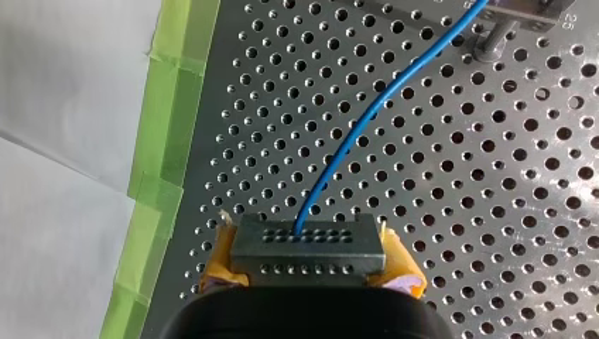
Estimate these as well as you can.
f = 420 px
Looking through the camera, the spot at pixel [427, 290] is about 30.8 cm away.
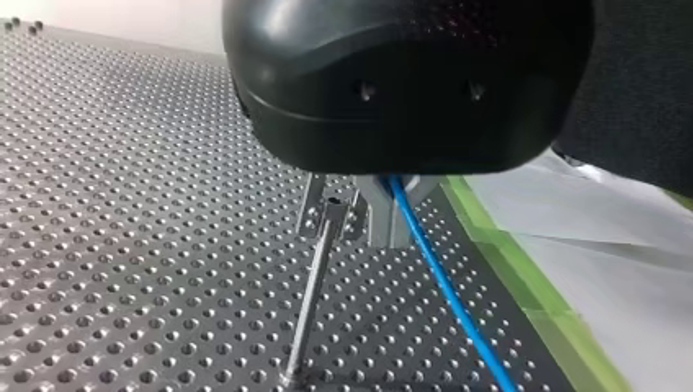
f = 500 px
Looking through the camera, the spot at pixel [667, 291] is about 49.0 cm away.
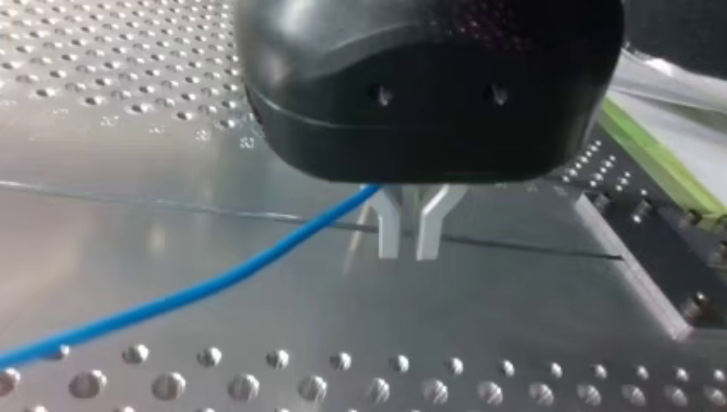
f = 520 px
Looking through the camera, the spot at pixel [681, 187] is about 36.1 cm away.
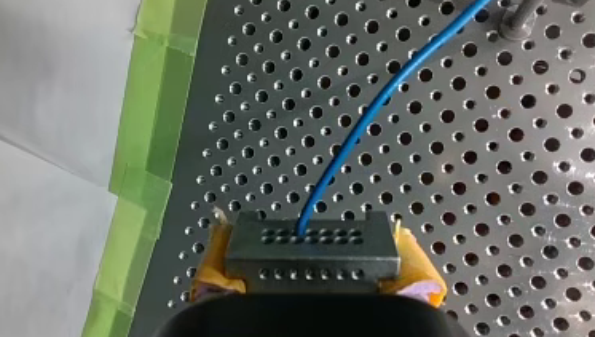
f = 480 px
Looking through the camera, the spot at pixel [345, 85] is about 30.9 cm away.
